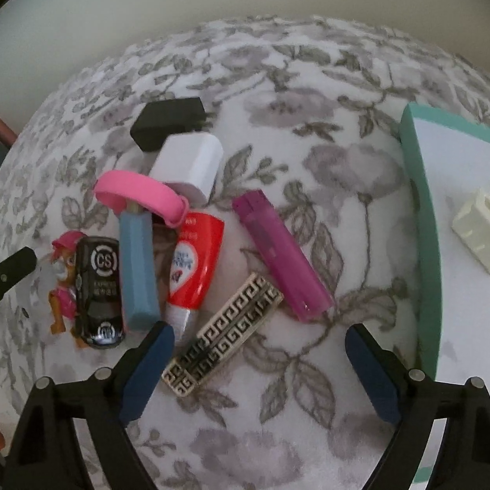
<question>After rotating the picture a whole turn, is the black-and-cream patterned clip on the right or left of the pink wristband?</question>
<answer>right</answer>
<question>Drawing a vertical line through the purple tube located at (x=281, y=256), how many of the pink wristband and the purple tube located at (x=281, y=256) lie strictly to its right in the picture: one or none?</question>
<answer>none</answer>
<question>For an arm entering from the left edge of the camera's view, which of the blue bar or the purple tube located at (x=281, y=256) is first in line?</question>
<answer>the blue bar</answer>
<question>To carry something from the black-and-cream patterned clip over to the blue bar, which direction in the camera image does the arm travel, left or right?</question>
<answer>left</answer>
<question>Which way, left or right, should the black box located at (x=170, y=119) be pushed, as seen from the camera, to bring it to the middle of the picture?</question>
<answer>right</answer>
